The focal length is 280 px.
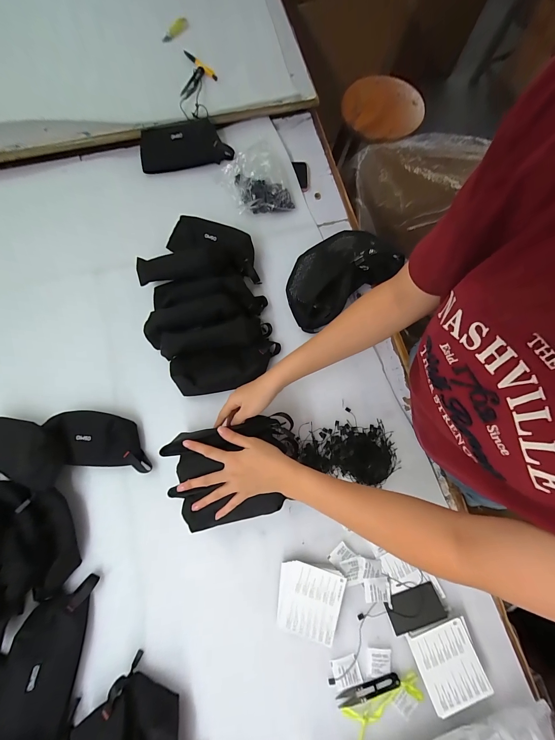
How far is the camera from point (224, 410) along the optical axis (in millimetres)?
481

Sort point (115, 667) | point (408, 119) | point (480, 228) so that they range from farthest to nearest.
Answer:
point (408, 119), point (115, 667), point (480, 228)

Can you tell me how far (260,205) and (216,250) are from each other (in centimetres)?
15.2

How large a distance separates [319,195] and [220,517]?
2.347 feet

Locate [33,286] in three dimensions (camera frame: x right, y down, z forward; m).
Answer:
(-0.541, -0.186, 0.629)

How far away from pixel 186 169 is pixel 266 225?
0.772 ft

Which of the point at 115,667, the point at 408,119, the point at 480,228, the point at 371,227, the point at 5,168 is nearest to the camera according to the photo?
the point at 480,228

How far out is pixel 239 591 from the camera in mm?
493

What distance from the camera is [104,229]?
0.758 metres

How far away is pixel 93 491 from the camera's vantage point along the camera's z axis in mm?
517

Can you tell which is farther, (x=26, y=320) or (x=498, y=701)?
(x=26, y=320)

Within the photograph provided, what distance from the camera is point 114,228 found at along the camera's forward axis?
2.497ft

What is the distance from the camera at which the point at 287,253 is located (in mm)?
616

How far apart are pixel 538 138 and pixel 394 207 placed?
1008 mm

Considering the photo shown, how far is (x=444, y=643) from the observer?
0.444m

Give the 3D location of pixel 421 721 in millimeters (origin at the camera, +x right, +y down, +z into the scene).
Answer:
(219, 537, 432)

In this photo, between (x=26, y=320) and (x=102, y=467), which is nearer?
(x=102, y=467)

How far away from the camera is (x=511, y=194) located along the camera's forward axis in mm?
200

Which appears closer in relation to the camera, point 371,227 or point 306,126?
point 306,126

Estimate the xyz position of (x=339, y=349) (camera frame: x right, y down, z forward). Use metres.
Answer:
(0.091, -0.030, 0.418)

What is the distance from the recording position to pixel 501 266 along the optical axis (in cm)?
21.4

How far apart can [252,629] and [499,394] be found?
1.738ft

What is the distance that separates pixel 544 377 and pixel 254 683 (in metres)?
0.605
